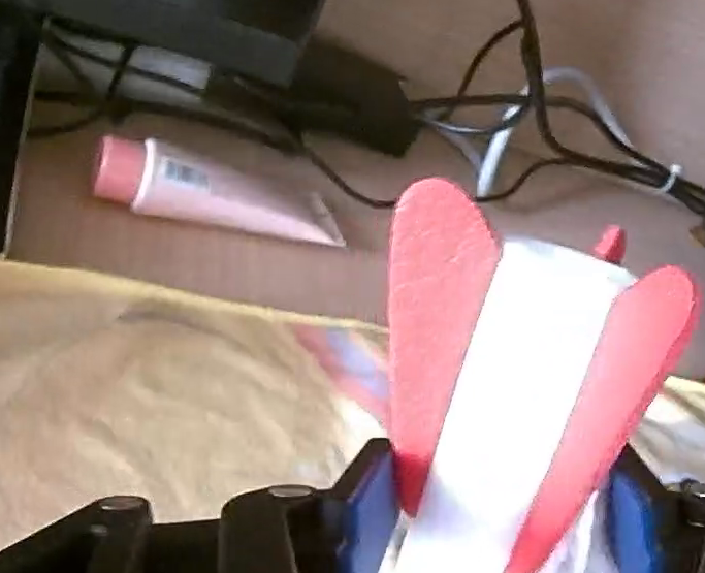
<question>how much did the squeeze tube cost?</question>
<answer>Can't tell the price from the photo.</answer>
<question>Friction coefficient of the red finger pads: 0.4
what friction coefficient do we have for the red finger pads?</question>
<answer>The red finger pads have a friction coefficient of 0.4.</answer>
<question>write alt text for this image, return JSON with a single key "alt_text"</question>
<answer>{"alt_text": "Wrist camera view of a gripper with red and white fingers over a wooden surface, with a pink tube, tangled cables and a crinkled yellowish sheet"}</answer>
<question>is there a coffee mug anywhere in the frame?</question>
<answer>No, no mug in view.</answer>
<question>For this image, determine the depth of the pink tube at (205, 197). (in inches) Leave out the unit.</question>
<answer>13.1</answer>
